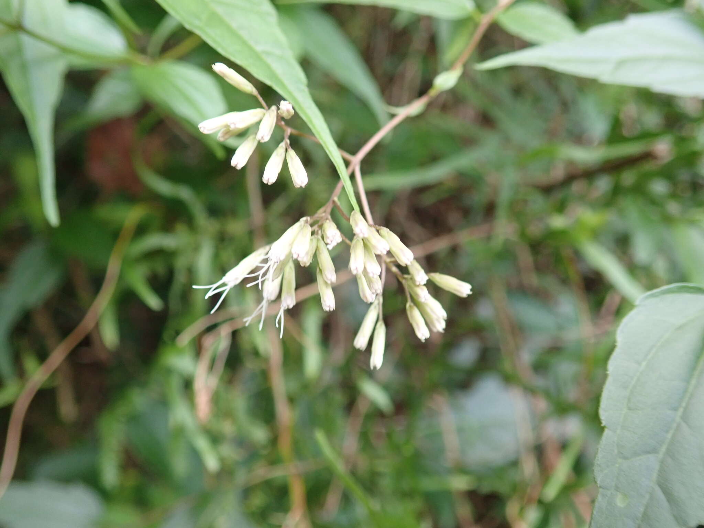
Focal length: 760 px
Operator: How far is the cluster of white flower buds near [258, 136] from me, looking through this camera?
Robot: Approximately 8.7cm.
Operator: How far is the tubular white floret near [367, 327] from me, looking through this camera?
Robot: Approximately 10.0cm.
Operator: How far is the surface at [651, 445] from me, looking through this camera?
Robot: Approximately 8.7cm.
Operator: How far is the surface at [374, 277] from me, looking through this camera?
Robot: Approximately 9.1cm.
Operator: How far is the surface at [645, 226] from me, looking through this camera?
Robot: Approximately 15.0cm.
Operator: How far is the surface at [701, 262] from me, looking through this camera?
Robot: Approximately 13.7cm.
